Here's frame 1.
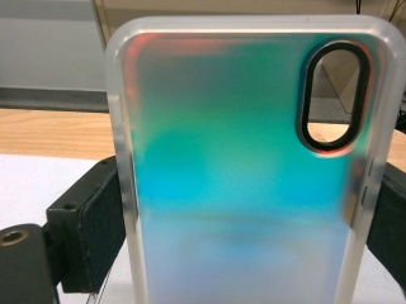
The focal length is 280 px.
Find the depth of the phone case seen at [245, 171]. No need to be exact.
77 millimeters
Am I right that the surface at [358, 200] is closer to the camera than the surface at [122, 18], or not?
yes
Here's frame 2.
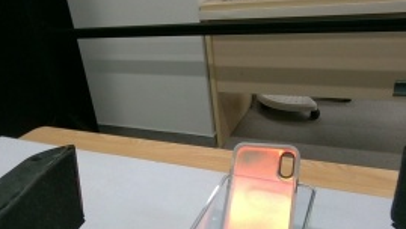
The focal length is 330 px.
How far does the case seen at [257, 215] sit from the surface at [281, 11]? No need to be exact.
1152 millimeters
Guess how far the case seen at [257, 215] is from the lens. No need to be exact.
332 millimeters
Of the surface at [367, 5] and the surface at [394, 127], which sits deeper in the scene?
the surface at [394, 127]
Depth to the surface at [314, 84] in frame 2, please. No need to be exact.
1454 millimeters
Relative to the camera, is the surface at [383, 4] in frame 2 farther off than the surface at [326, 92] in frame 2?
no
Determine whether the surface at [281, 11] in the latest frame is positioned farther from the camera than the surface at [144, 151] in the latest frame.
yes
